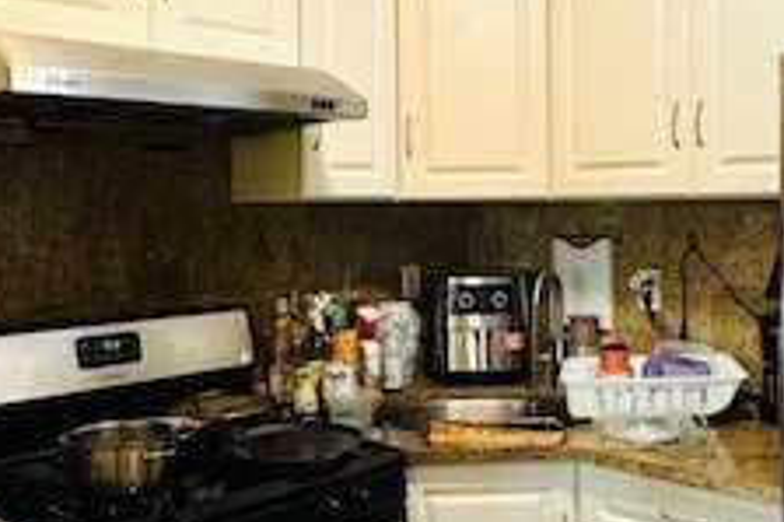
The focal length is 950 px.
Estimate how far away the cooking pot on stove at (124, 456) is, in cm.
181.9
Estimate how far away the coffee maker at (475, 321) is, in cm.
265.2
